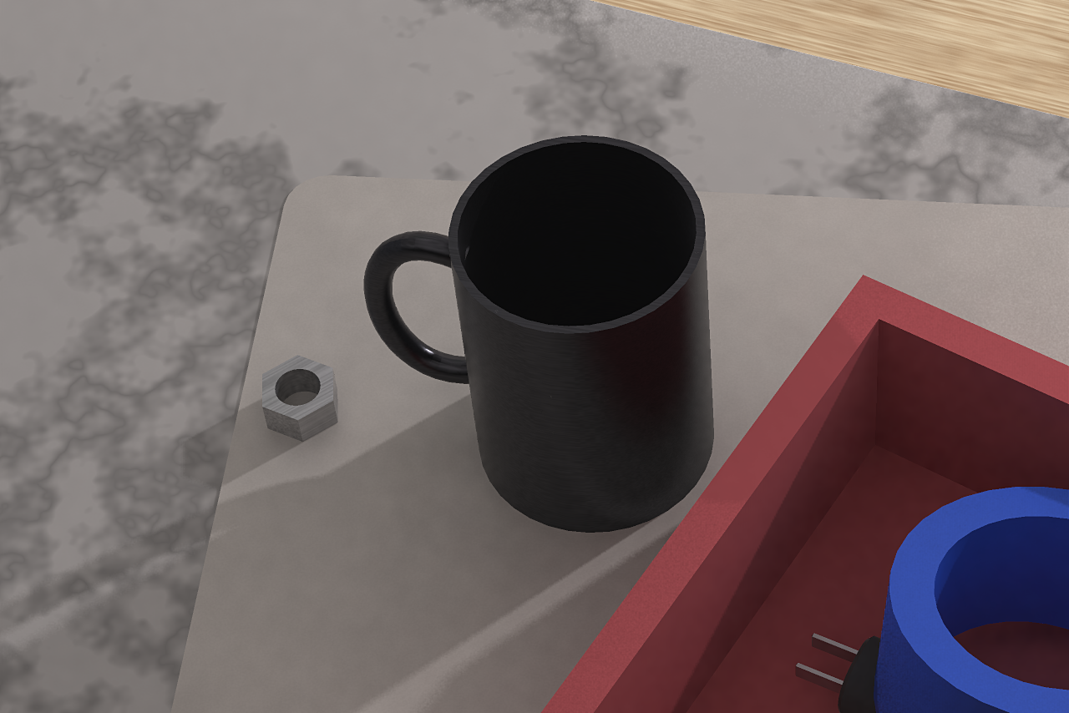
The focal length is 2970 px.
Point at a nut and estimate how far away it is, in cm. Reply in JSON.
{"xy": [291, 383], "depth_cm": 107.9}
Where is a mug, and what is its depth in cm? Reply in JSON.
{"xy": [575, 389], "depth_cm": 97.1}
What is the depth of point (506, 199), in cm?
100.7
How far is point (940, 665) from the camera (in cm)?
89.9
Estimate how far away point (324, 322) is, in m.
1.10
